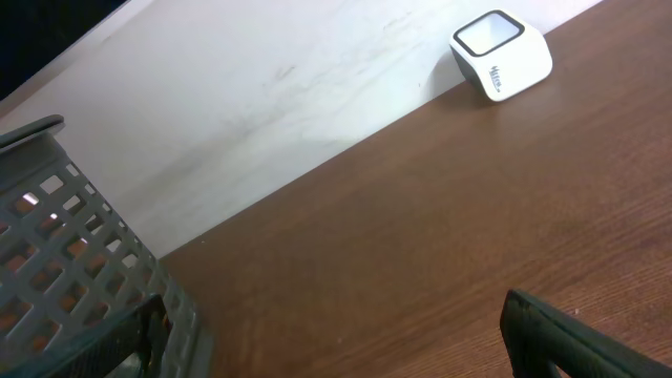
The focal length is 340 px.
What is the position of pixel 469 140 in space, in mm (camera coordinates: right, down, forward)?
(173, -65, 445)

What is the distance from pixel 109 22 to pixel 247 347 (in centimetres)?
51.4

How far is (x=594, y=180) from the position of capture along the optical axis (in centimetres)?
29.3

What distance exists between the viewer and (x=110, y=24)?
0.514 meters

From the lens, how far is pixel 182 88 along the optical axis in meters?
0.565

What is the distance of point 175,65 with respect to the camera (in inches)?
21.55

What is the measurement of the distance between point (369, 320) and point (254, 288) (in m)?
0.192

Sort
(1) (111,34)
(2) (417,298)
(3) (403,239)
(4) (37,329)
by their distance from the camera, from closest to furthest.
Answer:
(4) (37,329), (2) (417,298), (3) (403,239), (1) (111,34)

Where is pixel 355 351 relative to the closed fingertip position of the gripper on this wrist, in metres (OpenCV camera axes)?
(0.016, 0.102, 0.192)

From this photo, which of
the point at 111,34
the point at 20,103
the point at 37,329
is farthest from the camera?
the point at 20,103

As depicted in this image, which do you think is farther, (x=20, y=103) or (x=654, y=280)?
(x=20, y=103)

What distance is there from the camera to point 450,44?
51.1 cm

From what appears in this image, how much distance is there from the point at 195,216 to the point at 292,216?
0.259m

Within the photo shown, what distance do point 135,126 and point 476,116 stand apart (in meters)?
0.559

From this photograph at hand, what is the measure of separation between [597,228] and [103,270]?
39.2cm

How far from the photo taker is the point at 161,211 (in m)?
0.674

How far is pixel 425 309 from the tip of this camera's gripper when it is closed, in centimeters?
21.1

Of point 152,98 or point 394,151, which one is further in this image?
point 152,98

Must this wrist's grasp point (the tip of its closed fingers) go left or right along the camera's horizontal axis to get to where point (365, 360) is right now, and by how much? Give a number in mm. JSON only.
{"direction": "right", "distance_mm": 24}

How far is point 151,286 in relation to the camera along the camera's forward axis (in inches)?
12.88

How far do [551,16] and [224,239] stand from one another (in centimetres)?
67.0

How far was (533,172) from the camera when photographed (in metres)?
0.338

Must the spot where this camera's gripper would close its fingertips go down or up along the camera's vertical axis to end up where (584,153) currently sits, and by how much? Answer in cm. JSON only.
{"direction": "up", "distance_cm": 6.8}

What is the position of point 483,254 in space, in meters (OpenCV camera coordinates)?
(0.126, 0.056, 0.294)

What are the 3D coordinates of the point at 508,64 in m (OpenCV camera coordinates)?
(0.226, -0.166, 0.447)

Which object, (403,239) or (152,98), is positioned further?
(152,98)

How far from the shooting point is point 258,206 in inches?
25.34
